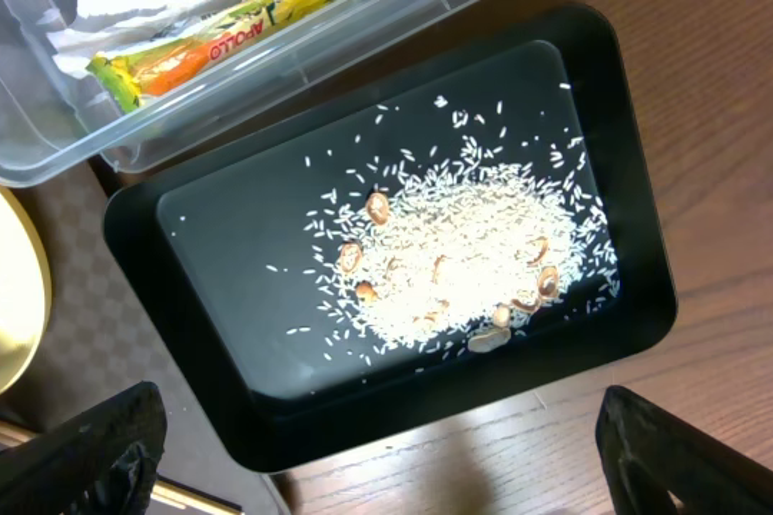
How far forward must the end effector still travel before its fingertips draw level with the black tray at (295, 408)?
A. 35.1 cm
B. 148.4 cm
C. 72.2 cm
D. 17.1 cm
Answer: D
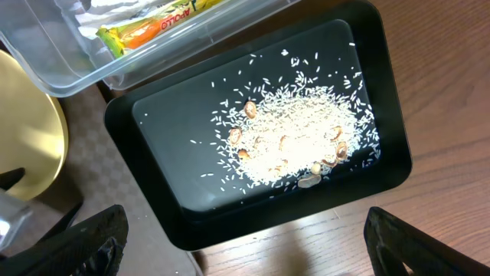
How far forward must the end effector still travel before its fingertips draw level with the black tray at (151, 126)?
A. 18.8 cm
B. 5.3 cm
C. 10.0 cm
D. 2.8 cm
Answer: A
